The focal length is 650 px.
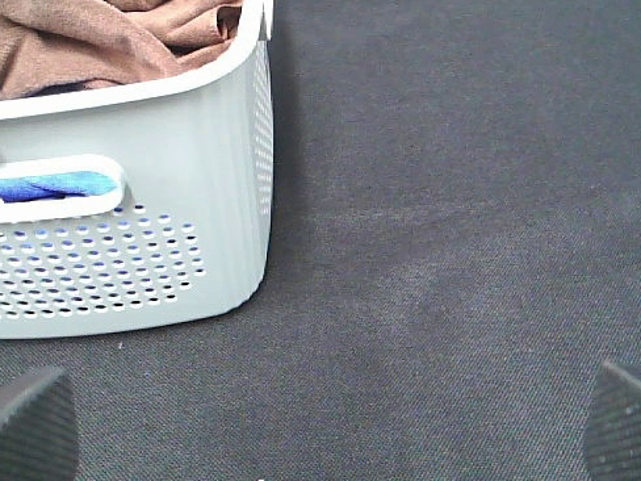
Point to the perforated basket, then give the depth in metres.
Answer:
(198, 179), 0.324 metres

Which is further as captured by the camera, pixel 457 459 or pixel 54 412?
pixel 457 459

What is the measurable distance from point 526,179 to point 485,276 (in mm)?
105

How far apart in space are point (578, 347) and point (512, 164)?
6.64 inches

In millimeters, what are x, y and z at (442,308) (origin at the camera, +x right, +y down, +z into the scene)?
(80, 45, 426)

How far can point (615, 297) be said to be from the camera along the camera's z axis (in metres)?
0.43

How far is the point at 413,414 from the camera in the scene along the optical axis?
1.239ft

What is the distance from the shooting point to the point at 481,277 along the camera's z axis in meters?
0.44

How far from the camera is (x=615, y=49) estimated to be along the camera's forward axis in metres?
0.61

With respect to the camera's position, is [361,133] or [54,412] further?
[361,133]

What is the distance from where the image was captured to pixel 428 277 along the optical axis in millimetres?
443

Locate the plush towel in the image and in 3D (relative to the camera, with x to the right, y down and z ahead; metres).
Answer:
[110, 16], at (-0.141, -0.151, 0.444)

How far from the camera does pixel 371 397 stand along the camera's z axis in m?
0.39

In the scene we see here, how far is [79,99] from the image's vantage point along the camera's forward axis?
272 millimetres

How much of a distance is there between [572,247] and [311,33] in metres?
0.34

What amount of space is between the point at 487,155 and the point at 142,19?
297 millimetres

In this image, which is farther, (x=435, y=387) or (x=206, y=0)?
(x=206, y=0)

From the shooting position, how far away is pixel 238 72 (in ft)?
0.97

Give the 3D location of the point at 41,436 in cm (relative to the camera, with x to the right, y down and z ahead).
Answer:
(-4.5, 3.2, 10.7)
